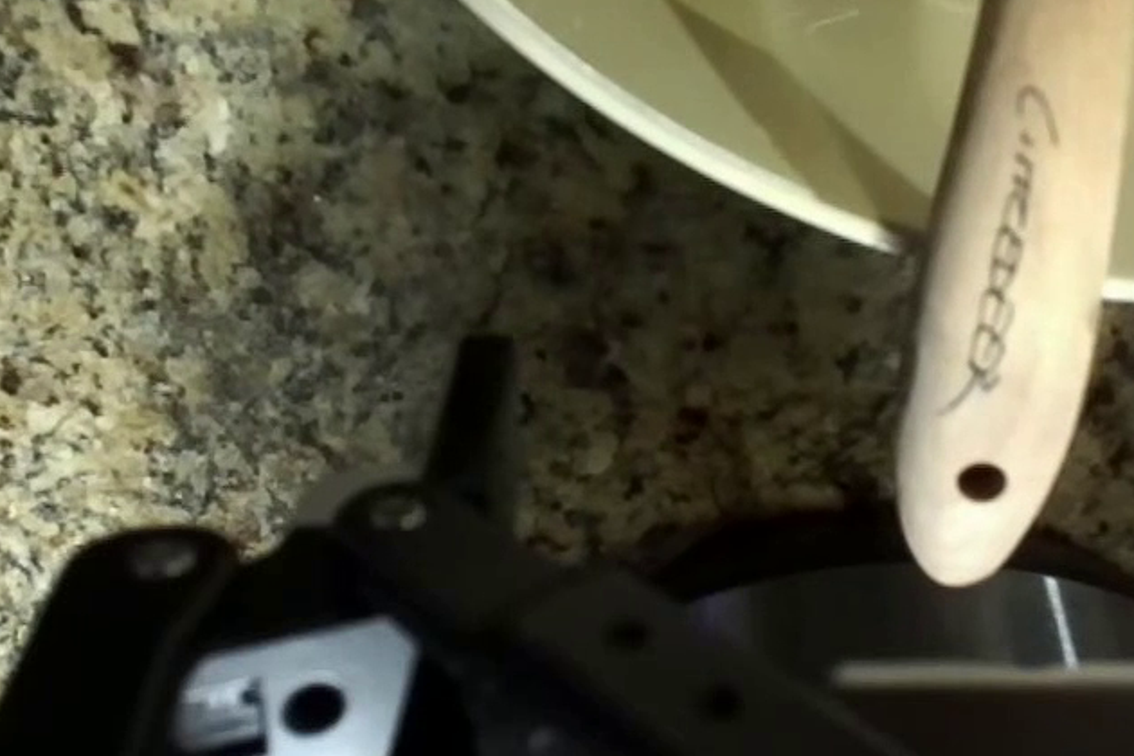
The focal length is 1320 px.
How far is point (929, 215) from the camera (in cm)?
17.9
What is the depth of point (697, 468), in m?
0.344
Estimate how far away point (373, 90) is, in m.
0.300
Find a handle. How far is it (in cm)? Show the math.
Location: (1025, 206)
Edge pixels: (965, 81), (1125, 105)
Apparent size = √((1125 - 965)² + (105 - 81)²) = 162 px
Physical size ≈ 1.8 cm
Distance from the camera = focal length · physical size / apparent size = 1320 · 1.8 / 162 = 14.7 cm
